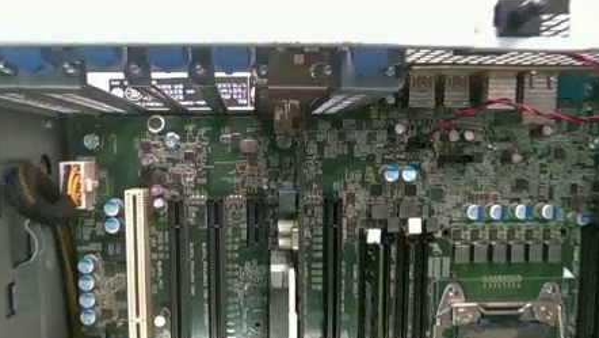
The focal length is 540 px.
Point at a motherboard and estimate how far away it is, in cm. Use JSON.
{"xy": [323, 270], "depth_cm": 28.7}
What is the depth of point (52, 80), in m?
0.168
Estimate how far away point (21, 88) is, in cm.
17.0
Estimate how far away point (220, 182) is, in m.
0.282
